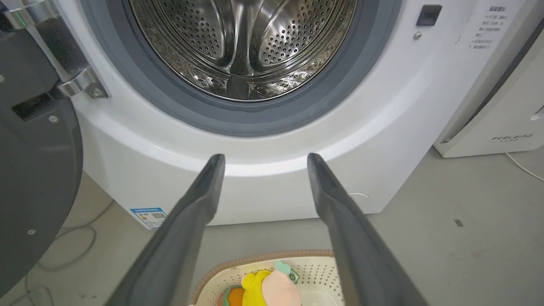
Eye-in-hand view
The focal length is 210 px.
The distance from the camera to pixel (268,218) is 0.525 m.
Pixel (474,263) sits 0.471 m from the camera.
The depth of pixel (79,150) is 0.270 m.
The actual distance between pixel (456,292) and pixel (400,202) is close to 0.229 m.
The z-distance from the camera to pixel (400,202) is 0.593 m.
